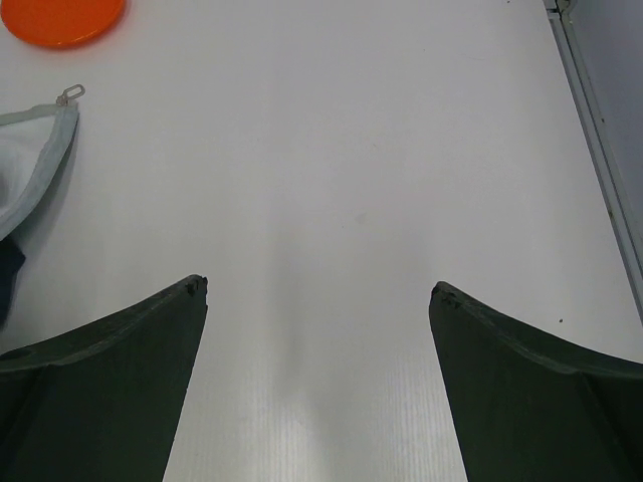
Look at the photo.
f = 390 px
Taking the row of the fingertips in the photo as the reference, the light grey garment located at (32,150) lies above it.
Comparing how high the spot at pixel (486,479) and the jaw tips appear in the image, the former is lower.
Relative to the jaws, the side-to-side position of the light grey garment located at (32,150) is 31.4 centimetres left.
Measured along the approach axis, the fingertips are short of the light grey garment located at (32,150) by 26.3 centimetres.
